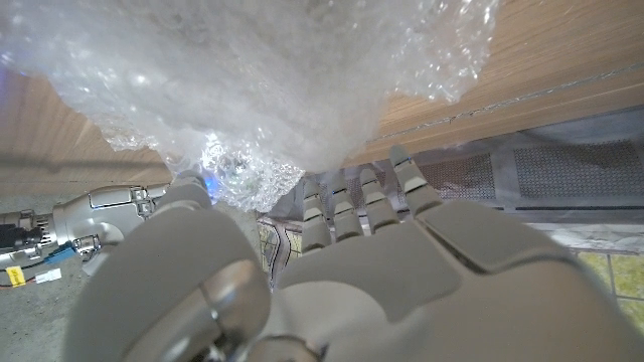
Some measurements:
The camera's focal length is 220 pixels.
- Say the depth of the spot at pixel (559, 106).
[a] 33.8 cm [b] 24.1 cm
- a
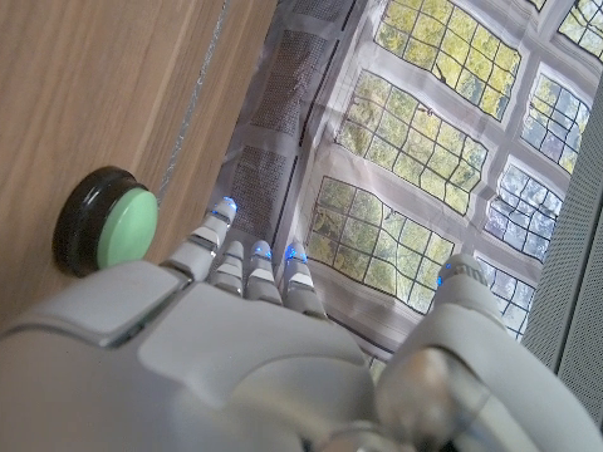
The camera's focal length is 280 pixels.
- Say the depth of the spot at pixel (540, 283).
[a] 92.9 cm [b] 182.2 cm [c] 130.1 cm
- c
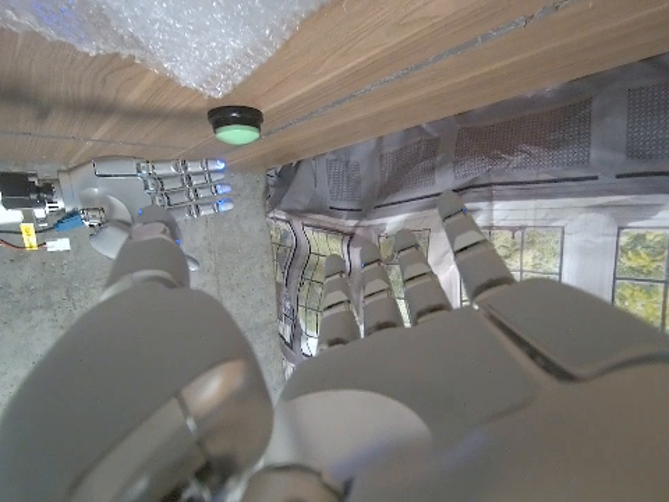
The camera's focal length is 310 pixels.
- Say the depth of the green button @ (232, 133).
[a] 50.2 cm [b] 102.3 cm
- a
